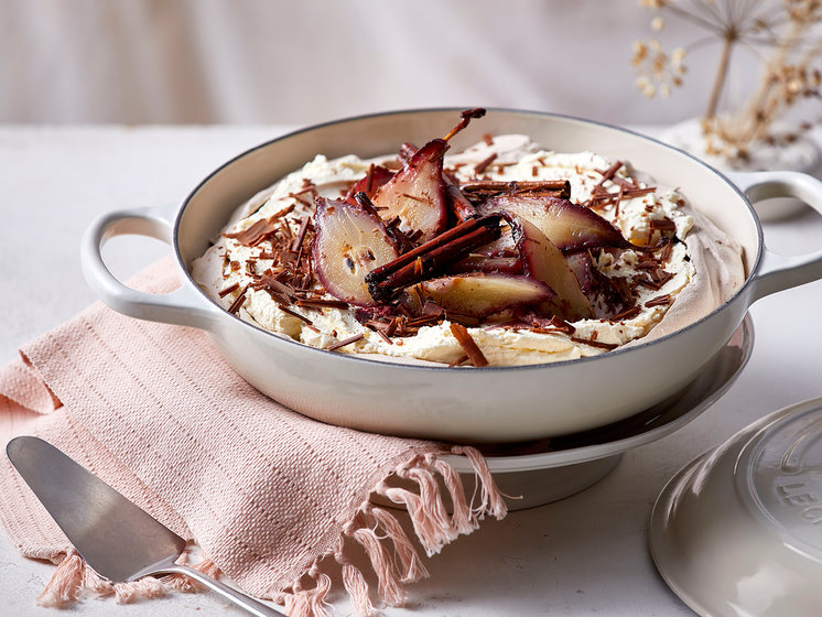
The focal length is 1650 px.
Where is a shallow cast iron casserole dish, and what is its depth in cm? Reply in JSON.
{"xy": [440, 383], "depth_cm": 69.0}
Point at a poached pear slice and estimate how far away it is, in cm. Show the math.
Position in the image: (561, 220)
Opposite edges: (490, 197), (631, 245)
Size in pixels = sqrt((631 - 490)^2 + (245 - 197)^2) = 149 px
True size: about 7.1 cm
Distance = focal length * true size / size in pixels = 1650 * 7.1 / 149 = 78.6 cm
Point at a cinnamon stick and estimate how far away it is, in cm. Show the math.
Position in the image: (433, 256)
Opposite edges: (369, 290), (503, 218)
Size in pixels = sqrt((503 - 369)^2 + (290 - 218)^2) = 152 px
True size: about 7.0 cm
Distance = focal length * true size / size in pixels = 1650 * 7.0 / 152 = 76.0 cm
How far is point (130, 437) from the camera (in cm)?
75.8
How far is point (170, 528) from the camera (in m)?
0.748
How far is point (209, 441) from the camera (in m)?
0.739
